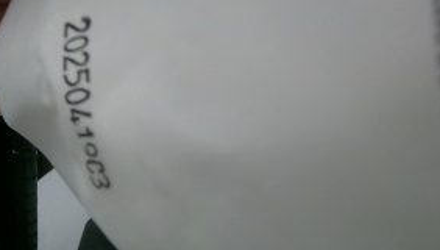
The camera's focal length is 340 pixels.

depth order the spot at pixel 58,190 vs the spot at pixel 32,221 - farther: the spot at pixel 58,190
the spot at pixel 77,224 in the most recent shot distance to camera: 11.2 inches
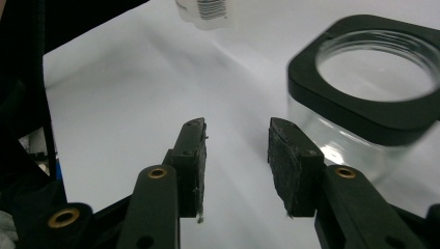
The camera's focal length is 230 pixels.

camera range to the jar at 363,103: 4.0 inches
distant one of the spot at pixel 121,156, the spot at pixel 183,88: the spot at pixel 183,88
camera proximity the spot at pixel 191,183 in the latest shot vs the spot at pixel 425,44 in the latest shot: the spot at pixel 191,183 in the latest shot
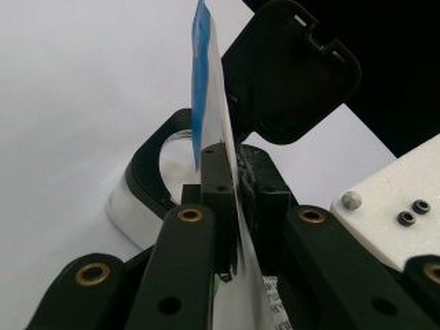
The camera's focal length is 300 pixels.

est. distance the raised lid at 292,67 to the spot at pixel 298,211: 5.0 inches
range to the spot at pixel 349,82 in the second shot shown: 8.4 inches
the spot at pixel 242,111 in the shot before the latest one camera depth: 8.7 inches
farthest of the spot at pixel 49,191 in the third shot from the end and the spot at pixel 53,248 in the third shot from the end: the spot at pixel 49,191 in the third shot from the end
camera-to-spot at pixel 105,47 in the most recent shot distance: 11.4 inches
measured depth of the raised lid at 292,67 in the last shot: 7.1 inches
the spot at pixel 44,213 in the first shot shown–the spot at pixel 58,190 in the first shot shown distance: 1.1 inches
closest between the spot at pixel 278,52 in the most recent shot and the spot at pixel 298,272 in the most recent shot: the spot at pixel 298,272 in the most recent shot
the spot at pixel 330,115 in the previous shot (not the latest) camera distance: 4.6 inches
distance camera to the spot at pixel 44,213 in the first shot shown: 12.6 inches
